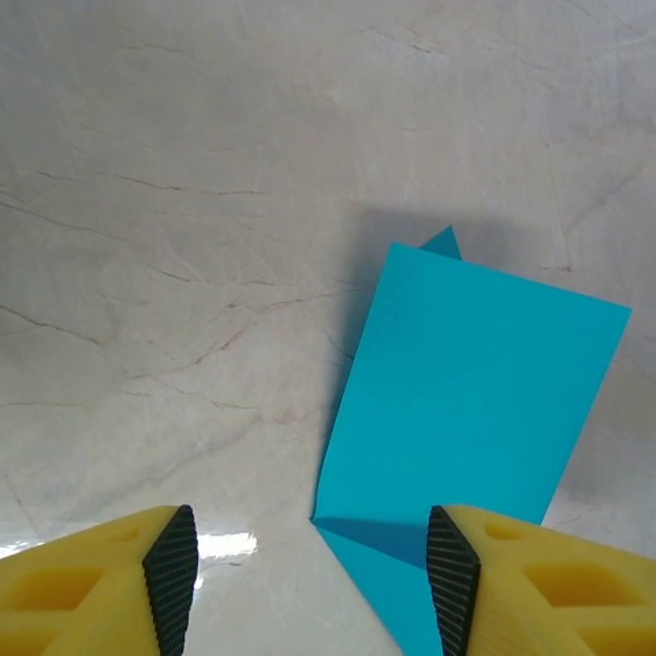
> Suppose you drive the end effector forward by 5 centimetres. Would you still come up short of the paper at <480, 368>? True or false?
True
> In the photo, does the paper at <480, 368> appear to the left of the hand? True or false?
False
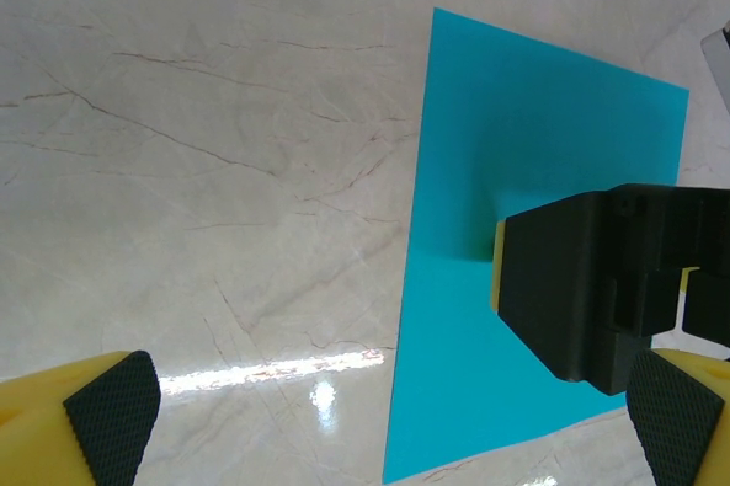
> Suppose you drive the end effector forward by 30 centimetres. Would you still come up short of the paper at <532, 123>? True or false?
False
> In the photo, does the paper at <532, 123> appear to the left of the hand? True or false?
False
